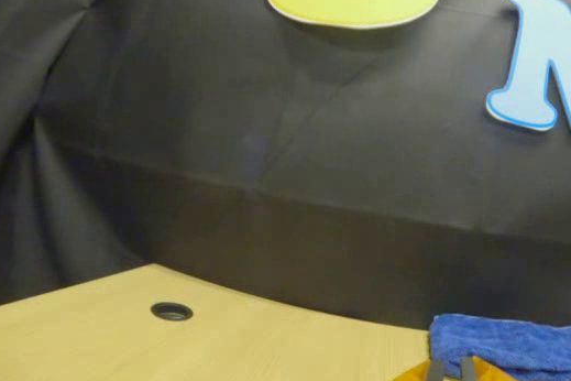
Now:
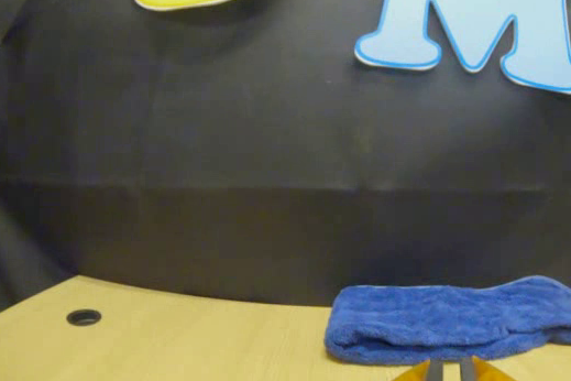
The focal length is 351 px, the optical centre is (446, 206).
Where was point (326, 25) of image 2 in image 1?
[456, 71]
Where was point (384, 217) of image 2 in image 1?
[489, 255]
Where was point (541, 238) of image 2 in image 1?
out of view
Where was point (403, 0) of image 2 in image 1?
[528, 60]
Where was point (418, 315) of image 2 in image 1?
[514, 344]
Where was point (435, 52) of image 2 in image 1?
[552, 115]
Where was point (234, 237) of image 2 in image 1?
[345, 255]
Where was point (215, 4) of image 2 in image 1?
[358, 29]
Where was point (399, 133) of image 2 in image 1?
[514, 183]
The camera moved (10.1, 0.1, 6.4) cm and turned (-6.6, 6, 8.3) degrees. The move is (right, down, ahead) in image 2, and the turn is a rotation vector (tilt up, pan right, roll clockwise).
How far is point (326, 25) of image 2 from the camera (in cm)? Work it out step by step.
Same point in image 1: (456, 71)
Lens distortion: too large to triangulate
Estimated depth ~ 42.0 cm
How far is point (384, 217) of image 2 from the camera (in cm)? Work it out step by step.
Same point in image 1: (489, 255)
Lens distortion: too large to triangulate
Estimated depth ~ 47.6 cm
